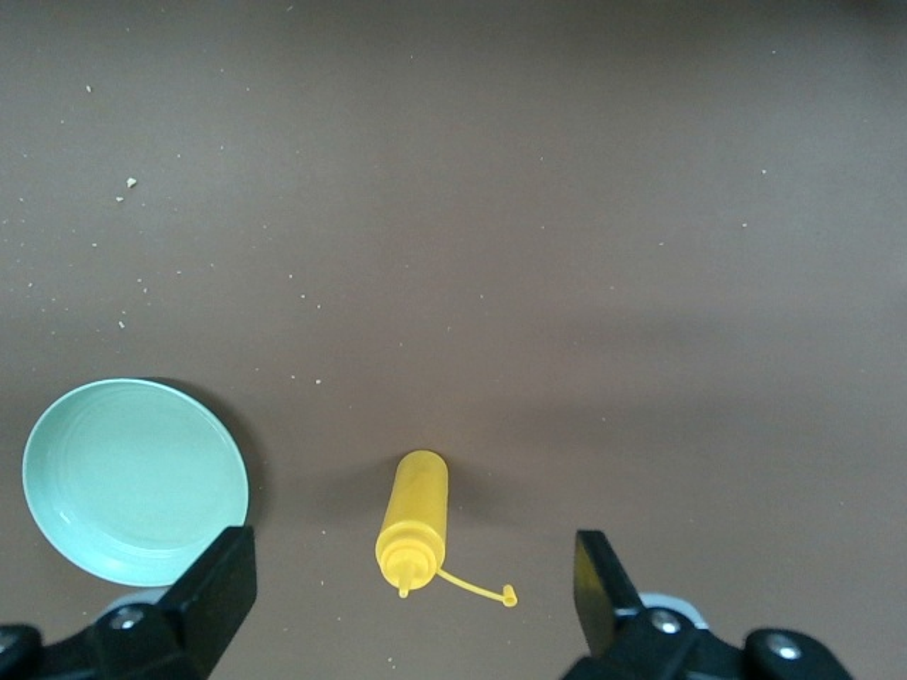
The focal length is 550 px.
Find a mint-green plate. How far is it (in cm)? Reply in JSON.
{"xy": [133, 473], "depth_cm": 50.4}
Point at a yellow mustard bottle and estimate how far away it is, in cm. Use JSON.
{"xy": [411, 541], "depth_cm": 36.4}
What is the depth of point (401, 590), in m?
0.347
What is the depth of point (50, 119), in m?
0.449
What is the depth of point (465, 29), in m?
0.437
